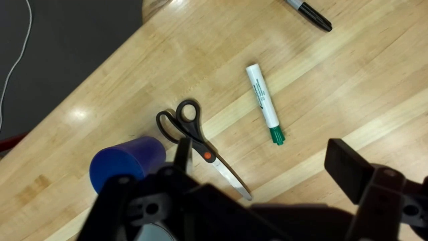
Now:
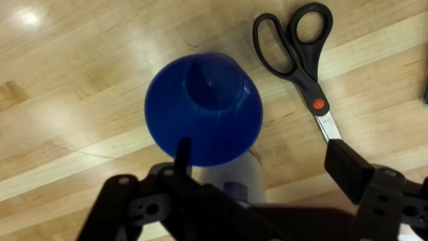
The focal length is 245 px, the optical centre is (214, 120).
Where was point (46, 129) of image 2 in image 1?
[62, 201]
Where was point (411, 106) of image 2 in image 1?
[269, 145]
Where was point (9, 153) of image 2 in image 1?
[43, 222]
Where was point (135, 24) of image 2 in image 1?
[100, 129]
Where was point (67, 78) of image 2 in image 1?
[70, 167]
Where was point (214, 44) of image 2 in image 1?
[142, 132]
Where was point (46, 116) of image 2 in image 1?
[61, 193]
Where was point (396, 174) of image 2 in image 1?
on the gripper
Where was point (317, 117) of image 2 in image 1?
[211, 164]
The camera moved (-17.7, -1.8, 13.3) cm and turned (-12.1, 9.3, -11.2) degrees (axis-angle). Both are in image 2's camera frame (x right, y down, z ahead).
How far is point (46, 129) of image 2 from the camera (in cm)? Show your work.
Same point in image 1: (62, 201)
Lens distortion: small
With the camera's turn undone = (62, 201) rotated by (12.1, -9.3, 11.2) degrees = (-2, 116)
Parallax in x = -2 − 46 = -48 px
Pixels from centre = -2 − 214 = -216 px
Depth = (focal length × move right − pixels from centre × move ahead) ÷ parallax = (245 × (-17.7) − (-216) × 13.3) ÷ (-48) = (-4336.5 − (-2872.8)) ÷ (-48) = -1463.7 ÷ (-48) = 30.5 cm
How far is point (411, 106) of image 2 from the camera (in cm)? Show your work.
Same point in image 1: (269, 145)
Lens distortion: small
With the camera's turn undone = (269, 145) rotated by (12.1, -9.3, 11.2) degrees = (228, 99)
Parallax in x = 228 − 411 = -183 px
Pixels from centre = 228 − 214 = 14 px
Depth = (focal length × move right − pixels from centre × move ahead) ÷ parallax = (245 × (-17.7) − 14 × 13.3) ÷ (-183) = (-4336.5 − 186.2) ÷ (-183) = -4522.7 ÷ (-183) = 24.7 cm
